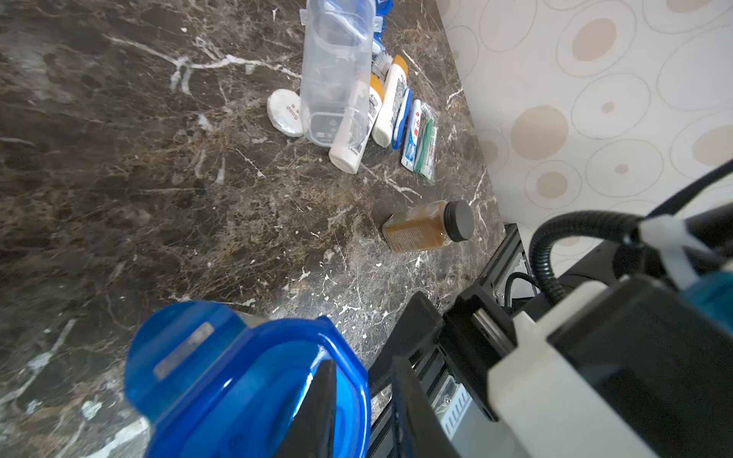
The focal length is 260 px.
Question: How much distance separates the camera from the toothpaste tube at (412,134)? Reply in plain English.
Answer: 39.5 centimeters from the camera.

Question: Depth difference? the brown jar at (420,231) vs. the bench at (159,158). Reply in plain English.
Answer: Looks like 9.9 centimeters.

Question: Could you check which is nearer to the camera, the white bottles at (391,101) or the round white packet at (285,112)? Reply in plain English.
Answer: I'd say the round white packet.

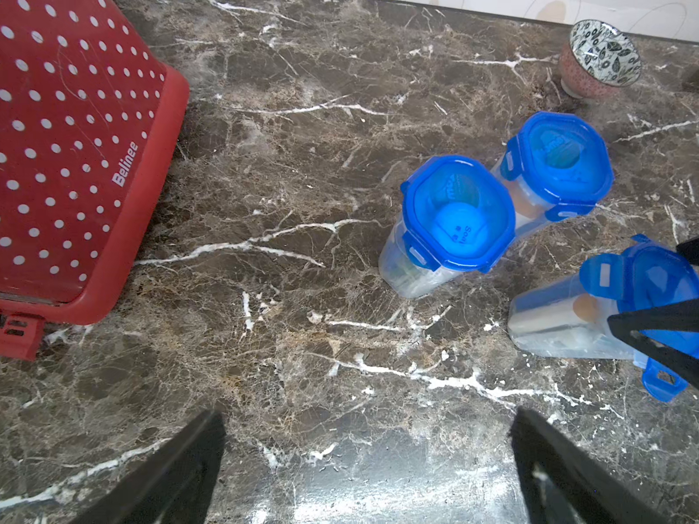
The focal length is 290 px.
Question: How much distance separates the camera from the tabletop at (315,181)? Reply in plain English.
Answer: 37.0 centimeters from the camera.

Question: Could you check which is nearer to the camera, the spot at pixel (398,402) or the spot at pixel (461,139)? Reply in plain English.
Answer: I'd say the spot at pixel (398,402).

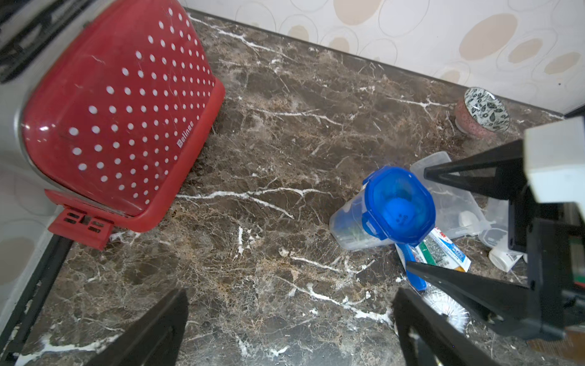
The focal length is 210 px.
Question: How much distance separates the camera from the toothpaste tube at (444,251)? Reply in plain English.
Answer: 33.1 centimeters from the camera.

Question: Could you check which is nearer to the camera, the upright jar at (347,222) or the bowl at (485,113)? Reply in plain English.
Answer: I'd say the upright jar.

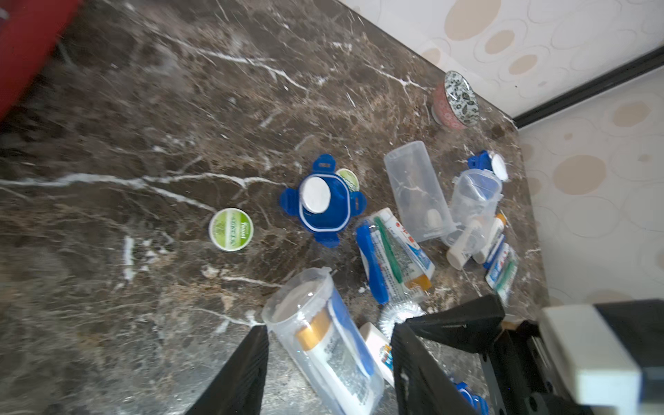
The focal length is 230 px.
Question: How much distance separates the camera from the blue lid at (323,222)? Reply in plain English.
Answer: 32.1 centimeters from the camera.

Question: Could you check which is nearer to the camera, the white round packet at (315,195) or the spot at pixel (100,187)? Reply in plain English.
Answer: I'd say the spot at pixel (100,187).

